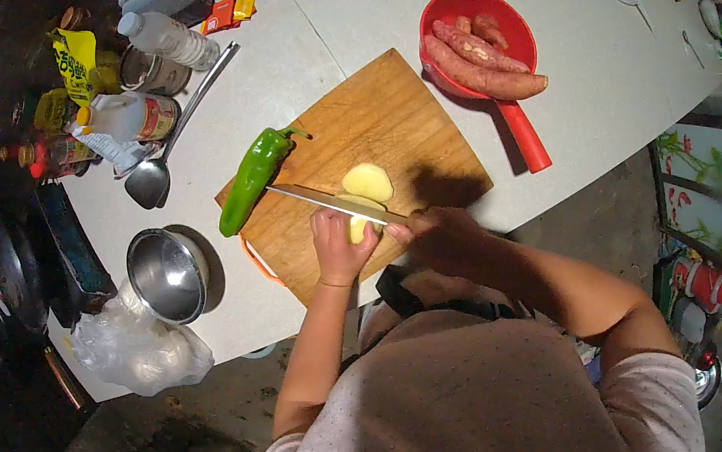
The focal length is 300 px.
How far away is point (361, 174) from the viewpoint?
448mm

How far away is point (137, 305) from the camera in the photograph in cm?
47.6

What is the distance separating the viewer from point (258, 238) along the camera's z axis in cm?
49.9

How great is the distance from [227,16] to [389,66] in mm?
309

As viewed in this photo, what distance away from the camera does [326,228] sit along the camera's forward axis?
1.287 feet

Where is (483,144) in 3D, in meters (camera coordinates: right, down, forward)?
(0.207, -0.139, 0.462)

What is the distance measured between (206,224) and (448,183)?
1.427 feet

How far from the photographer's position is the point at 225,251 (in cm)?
52.0

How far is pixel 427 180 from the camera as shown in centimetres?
46.2

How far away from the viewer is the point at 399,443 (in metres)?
0.17

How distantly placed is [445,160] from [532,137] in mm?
146

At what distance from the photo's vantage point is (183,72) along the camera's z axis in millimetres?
411

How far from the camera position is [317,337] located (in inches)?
15.13

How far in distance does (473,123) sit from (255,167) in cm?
35.9

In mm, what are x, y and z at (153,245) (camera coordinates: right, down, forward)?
(-429, 34, 512)

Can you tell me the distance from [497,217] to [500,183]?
0.197ft

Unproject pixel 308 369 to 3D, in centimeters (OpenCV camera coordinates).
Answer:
(-6.8, 18.7, 35.5)

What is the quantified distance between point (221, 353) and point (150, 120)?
0.51m
